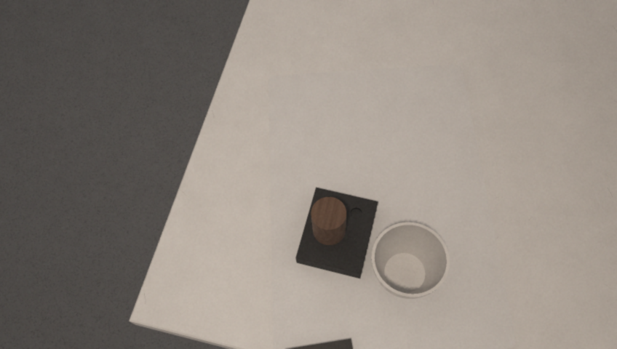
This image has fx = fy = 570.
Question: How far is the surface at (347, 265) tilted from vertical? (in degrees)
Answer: 90°

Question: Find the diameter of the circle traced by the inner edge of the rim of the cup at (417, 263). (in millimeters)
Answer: 80 mm

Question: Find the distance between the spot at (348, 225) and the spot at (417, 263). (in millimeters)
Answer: 96 mm

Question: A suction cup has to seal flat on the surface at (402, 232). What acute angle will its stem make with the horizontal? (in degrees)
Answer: 11°

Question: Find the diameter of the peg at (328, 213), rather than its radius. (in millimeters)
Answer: 40 mm

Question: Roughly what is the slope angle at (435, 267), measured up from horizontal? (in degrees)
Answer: 72°

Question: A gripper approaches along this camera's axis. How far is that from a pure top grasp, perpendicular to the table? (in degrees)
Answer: 25°

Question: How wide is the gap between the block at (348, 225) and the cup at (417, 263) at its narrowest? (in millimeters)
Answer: 14 mm

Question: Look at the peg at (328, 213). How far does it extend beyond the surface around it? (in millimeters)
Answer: 55 mm

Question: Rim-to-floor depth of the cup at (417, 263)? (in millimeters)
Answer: 57 mm

